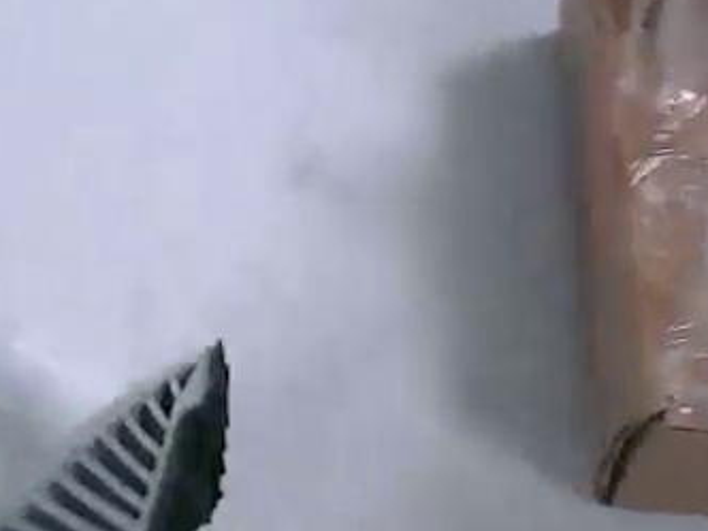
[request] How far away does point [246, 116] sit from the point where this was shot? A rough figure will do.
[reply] 0.28 m
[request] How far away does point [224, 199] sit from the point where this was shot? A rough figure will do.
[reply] 0.26 m
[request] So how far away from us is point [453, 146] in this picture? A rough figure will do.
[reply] 0.27 m
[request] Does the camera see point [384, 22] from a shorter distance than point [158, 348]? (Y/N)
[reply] N
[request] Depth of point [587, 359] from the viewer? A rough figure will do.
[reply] 0.24 m
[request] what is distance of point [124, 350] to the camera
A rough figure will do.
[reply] 0.24 m
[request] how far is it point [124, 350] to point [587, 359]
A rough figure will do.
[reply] 0.11 m
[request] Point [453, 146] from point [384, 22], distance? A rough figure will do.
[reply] 0.05 m
